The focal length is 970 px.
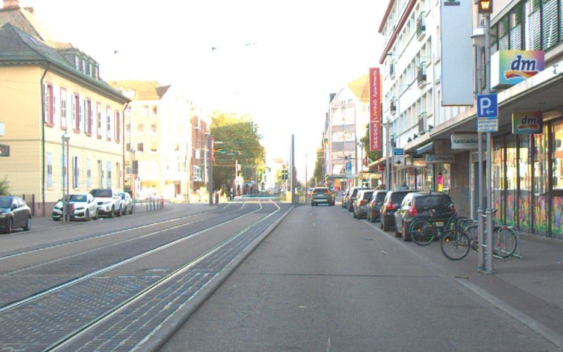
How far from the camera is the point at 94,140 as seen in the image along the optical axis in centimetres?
7342

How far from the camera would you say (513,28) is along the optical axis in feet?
104

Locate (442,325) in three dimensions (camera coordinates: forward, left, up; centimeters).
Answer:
(1135, -190, -168)

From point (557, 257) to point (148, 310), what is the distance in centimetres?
1131

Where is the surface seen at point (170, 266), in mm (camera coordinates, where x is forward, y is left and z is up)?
(19196, 2171, -1689)

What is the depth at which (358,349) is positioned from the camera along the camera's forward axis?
958cm

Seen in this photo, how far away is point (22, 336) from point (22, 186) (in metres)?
50.9

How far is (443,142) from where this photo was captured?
4334cm

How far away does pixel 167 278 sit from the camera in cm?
1668

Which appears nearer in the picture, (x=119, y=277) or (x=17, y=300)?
(x=17, y=300)

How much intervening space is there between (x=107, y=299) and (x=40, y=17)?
71107 millimetres

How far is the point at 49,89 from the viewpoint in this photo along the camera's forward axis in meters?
61.9

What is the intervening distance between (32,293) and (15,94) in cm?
4710

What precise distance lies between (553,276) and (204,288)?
244 inches

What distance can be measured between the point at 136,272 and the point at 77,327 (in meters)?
6.95

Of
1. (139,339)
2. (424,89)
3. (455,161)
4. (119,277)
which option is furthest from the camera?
(424,89)

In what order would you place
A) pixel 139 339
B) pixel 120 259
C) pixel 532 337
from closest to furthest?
1. pixel 139 339
2. pixel 532 337
3. pixel 120 259

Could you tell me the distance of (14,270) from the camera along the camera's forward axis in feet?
62.1

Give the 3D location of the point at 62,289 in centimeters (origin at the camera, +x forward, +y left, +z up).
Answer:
(1549, 344, -171)

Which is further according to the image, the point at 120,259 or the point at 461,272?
the point at 120,259

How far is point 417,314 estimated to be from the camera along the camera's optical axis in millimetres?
12394

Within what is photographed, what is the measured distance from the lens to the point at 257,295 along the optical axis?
47.2 feet

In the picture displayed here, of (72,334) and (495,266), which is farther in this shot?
(495,266)
